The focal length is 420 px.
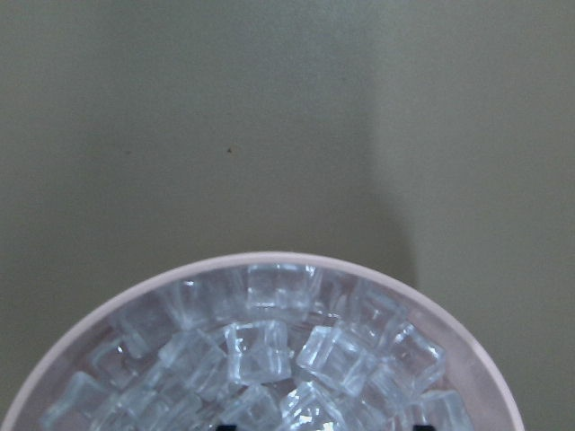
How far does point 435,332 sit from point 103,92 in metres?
0.196

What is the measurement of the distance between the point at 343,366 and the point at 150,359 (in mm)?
78

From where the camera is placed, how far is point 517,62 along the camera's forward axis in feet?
0.736

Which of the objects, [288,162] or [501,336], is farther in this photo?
[501,336]

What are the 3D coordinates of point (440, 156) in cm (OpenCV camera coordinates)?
(8.4, -3.2, 22.8)

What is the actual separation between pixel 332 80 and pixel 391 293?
115mm

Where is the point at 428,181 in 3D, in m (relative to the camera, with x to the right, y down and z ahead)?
(0.077, -0.018, 0.230)

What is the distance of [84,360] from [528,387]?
0.247m

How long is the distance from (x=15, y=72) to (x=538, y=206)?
289 millimetres

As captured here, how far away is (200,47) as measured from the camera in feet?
0.698

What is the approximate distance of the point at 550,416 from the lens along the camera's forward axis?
254mm

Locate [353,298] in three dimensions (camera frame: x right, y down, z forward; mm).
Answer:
(27, 35, 173)

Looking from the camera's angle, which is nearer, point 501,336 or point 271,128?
point 271,128

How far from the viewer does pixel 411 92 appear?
223 mm

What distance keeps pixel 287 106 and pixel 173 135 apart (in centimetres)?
6.1

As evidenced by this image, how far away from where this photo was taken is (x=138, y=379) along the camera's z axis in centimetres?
16.3

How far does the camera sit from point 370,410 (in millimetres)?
173

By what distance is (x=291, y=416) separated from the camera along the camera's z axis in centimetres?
17.5

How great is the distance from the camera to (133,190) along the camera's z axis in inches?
8.66

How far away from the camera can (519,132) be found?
23.0 centimetres
